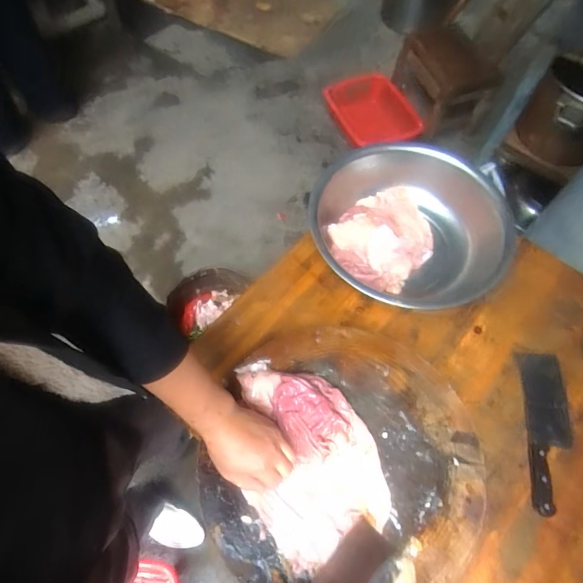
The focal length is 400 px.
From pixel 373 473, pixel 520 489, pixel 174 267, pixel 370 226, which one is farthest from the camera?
pixel 174 267

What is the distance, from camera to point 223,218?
1664 mm

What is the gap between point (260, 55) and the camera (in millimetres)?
1985

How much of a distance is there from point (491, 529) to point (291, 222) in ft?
4.136

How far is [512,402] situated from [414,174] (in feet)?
1.631

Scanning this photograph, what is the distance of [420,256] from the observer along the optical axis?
32.45 inches

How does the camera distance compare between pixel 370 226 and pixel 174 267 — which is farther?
pixel 174 267

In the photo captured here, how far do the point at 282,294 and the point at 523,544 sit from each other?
1.885ft

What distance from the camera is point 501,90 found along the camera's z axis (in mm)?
1652

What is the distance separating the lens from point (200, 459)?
1.928 feet

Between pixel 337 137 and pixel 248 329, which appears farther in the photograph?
pixel 337 137

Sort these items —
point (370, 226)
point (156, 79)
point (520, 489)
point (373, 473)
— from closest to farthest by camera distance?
point (373, 473)
point (520, 489)
point (370, 226)
point (156, 79)

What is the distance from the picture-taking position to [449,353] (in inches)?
30.08

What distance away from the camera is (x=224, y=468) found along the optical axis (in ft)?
1.721

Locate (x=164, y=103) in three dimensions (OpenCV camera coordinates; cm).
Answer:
(-58.9, -87.2, 189.5)

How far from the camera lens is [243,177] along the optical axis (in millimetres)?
1761

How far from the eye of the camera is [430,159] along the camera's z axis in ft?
2.843

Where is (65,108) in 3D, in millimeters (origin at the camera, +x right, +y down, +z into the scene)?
(-979, -790, 1755)

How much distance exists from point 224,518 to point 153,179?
148.3 cm

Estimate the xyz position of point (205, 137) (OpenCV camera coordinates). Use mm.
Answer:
(-381, -682, 1811)

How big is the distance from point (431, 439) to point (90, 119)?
1.910m

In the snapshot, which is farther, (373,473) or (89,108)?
(89,108)

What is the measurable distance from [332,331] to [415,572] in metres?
0.357
